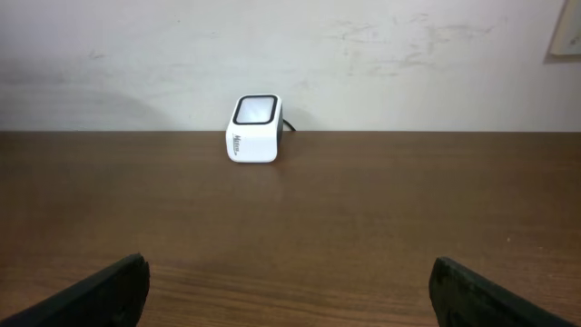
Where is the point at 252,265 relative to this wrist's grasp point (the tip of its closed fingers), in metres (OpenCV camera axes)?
(-0.038, 0.078, 0.226)

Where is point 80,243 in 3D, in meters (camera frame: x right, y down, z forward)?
(-0.263, 0.103, 0.370)

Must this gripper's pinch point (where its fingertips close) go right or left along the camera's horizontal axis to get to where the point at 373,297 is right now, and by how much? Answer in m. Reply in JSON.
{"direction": "right", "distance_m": 0.081}

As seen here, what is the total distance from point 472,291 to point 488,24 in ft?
1.89

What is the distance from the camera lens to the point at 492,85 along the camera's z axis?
0.54m

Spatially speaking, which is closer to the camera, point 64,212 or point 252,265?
point 252,265

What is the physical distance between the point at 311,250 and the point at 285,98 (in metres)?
0.37

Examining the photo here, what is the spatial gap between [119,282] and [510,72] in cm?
65.7

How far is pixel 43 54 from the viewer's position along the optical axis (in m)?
0.66

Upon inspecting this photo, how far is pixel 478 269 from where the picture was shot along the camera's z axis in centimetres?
29.6

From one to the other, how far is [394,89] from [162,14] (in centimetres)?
47.8

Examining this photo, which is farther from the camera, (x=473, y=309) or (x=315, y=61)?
(x=315, y=61)

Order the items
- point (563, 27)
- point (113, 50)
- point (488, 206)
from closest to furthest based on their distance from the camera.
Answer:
point (488, 206) < point (563, 27) < point (113, 50)

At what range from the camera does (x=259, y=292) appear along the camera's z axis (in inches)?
11.46

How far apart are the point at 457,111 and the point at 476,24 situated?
15.4 centimetres

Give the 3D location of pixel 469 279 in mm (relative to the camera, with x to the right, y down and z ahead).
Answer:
(47, 30, 76)

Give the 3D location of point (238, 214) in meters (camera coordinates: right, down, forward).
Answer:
(-0.068, 0.072, 0.403)

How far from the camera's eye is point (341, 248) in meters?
0.34

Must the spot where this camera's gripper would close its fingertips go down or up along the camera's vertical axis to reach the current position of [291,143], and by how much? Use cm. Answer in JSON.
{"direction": "up", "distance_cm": 7.2}

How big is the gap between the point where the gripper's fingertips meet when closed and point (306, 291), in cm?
21.5

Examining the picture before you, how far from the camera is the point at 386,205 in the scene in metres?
0.40

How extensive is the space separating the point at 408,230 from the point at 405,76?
1.072 ft

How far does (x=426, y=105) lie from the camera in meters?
0.58

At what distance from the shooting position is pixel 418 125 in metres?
0.60

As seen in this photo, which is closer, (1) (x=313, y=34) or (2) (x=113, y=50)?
(1) (x=313, y=34)

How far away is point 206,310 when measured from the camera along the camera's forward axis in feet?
0.91

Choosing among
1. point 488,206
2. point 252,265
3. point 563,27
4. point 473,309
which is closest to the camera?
point 473,309
